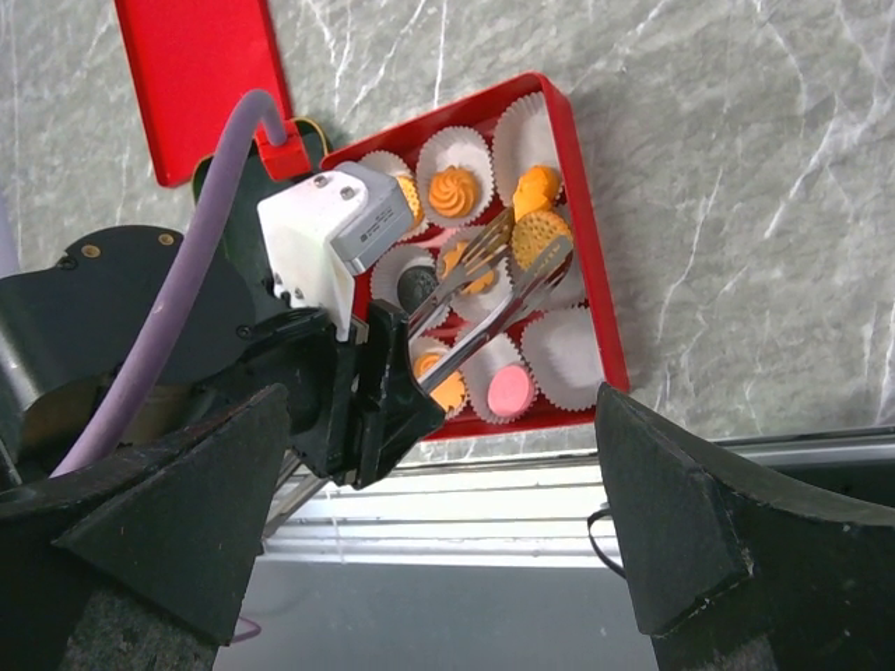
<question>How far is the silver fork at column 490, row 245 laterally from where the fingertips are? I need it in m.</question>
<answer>right by 0.027</answer>
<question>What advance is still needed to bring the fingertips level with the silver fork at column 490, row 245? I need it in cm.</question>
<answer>23.7</answer>
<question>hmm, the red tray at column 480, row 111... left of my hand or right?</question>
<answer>right</answer>
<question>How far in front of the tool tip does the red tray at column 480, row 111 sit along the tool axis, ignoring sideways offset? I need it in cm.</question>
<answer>31.9</answer>
